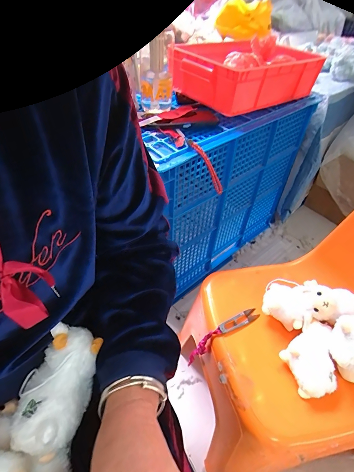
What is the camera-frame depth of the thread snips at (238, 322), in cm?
52.9
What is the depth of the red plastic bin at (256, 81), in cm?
71.3
